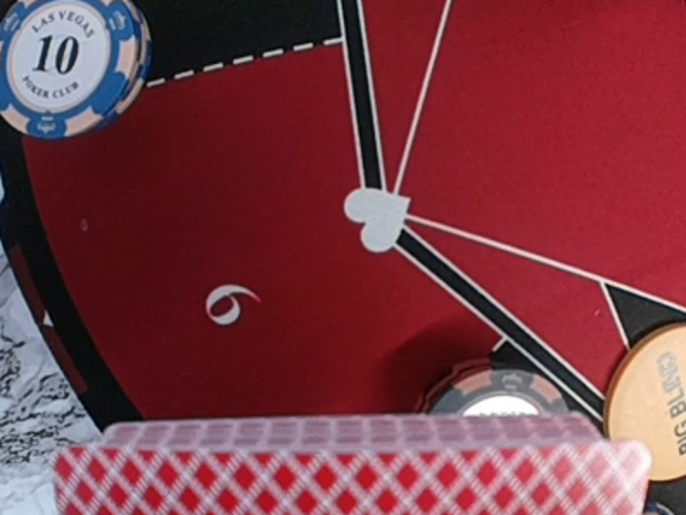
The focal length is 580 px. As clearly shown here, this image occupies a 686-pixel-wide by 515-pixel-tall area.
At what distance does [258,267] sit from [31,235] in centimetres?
6.4

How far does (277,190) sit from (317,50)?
0.120 feet

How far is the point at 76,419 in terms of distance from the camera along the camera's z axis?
151mm

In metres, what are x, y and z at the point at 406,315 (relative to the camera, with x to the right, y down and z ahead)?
(0.016, 0.015, 0.147)

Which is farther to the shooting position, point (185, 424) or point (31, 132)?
point (31, 132)

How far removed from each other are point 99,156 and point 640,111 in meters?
0.143

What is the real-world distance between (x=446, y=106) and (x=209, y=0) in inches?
2.59

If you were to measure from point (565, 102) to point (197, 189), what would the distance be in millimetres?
97

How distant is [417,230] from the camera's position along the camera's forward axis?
145 millimetres

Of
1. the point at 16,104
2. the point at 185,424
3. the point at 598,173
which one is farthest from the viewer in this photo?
the point at 598,173

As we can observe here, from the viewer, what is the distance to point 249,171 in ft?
0.468

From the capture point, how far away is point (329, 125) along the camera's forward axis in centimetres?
14.2

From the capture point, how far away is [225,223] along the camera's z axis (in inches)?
5.67

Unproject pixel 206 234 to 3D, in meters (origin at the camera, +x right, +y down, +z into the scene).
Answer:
(-0.034, -0.006, 0.144)

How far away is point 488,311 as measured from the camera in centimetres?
14.7

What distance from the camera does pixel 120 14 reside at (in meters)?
0.121

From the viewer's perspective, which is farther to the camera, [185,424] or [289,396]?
[289,396]

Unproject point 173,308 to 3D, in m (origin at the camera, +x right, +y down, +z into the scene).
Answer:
(-0.044, 0.013, 0.146)

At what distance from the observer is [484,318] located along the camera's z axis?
14.7cm

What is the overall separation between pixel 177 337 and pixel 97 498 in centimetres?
9.5

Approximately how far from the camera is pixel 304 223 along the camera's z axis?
5.68 inches

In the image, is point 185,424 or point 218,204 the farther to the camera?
point 218,204

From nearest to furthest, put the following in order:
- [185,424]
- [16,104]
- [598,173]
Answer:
[185,424] → [16,104] → [598,173]
